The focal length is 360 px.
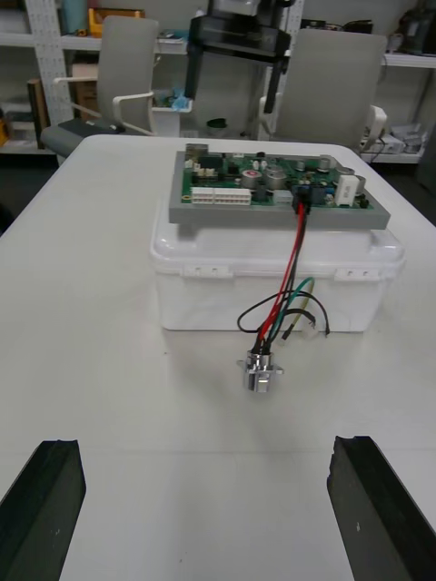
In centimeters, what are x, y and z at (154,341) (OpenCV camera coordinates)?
(-6.5, 5.7, 38.5)

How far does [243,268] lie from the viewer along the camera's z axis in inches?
13.20

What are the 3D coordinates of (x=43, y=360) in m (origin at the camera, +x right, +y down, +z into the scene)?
(-0.172, 0.072, 0.355)

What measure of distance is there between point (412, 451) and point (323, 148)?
35.09 inches

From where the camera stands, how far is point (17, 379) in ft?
1.10

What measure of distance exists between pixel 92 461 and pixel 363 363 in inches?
10.95

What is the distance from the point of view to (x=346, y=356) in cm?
38.3

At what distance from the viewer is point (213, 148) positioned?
91.5 cm

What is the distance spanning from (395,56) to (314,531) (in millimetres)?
3041

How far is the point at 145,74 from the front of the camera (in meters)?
1.62

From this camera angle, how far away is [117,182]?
2.446ft

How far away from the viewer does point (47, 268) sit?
48.3 cm

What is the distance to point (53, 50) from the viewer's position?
2119 millimetres

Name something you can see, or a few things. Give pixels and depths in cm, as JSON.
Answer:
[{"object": "socket", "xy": [261, 372], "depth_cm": 30.1}, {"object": "plug", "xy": [298, 201], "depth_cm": 30.7}, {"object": "board", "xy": [272, 181], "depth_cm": 33.2}]

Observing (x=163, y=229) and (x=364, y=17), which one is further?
(x=364, y=17)

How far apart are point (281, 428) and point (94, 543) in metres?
0.17

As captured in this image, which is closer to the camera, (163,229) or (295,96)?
(163,229)

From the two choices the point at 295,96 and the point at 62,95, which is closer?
the point at 295,96
